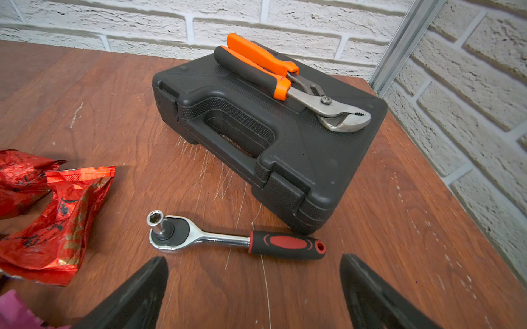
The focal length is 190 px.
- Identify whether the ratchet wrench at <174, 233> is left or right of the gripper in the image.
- left
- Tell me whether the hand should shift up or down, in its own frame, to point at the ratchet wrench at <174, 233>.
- down
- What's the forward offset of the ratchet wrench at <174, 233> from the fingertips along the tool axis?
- 0.046 m
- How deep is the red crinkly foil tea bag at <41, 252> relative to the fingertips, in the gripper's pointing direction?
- 0.026 m
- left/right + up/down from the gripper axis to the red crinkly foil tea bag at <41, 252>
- left 0.152 m and down 0.024 m
